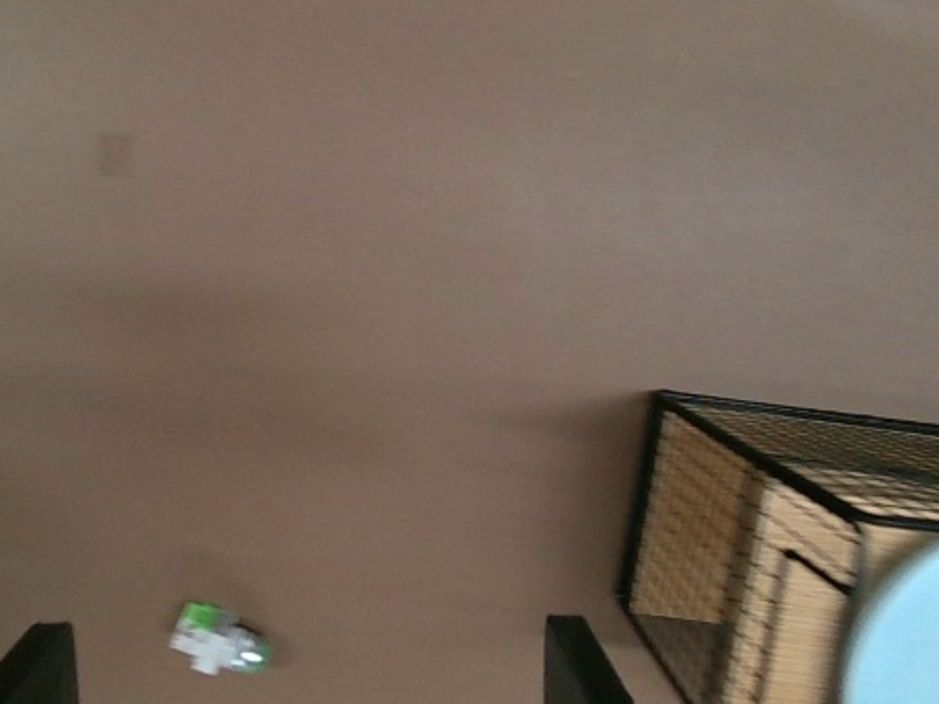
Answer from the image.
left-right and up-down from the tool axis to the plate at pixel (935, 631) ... right by 11.8 inches and down by 4.2 inches
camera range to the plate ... 15.8 inches
